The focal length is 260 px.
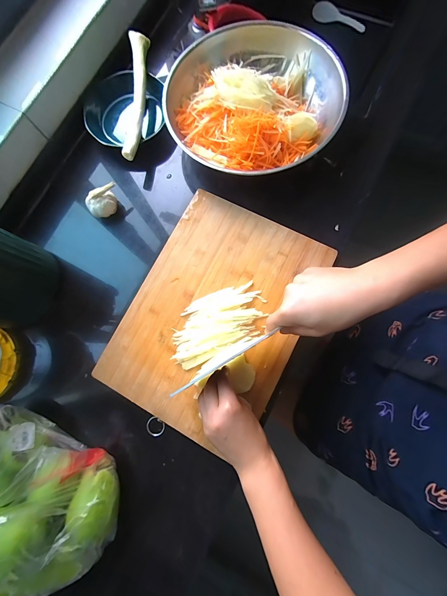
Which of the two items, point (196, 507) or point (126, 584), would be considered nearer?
point (126, 584)

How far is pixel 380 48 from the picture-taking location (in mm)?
838

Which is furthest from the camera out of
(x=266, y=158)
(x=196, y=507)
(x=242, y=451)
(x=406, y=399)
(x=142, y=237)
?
(x=196, y=507)

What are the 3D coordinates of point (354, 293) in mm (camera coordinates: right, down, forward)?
(131, -5, 261)

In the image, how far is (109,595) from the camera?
65.7 cm

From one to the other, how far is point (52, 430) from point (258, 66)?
75.0 cm

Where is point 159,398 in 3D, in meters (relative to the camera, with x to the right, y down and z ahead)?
(-0.100, 0.157, 0.411)

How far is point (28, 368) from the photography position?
0.502 meters

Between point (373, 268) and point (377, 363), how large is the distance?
298 mm

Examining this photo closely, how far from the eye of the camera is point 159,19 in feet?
2.064

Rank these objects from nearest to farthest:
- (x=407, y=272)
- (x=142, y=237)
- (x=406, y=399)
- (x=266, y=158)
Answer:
1. (x=407, y=272)
2. (x=406, y=399)
3. (x=266, y=158)
4. (x=142, y=237)

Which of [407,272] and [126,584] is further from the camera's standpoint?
[126,584]

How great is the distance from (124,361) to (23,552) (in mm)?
237

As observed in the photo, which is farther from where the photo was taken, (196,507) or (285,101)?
(196,507)

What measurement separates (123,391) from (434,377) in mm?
457

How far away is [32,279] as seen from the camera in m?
0.424

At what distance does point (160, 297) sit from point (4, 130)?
0.406m

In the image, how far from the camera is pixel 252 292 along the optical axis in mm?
430

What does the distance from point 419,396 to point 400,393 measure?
0.148 feet

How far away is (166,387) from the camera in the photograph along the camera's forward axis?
414mm

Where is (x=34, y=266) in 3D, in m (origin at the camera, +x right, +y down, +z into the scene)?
(-0.303, -0.051, 0.419)

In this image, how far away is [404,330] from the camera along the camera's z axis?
0.490 meters

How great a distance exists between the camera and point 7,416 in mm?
398
